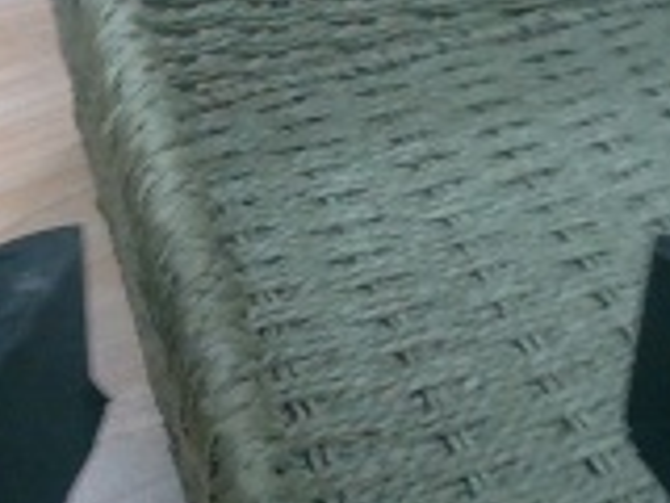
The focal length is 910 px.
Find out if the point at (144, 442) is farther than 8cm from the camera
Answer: yes
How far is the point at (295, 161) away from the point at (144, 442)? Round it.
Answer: 9cm
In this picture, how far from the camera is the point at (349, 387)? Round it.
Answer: 21cm
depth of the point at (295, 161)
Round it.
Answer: 25cm
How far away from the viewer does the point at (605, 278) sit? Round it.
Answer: 23cm
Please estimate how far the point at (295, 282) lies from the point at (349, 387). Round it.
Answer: 3cm
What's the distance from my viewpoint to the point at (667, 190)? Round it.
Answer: 25cm
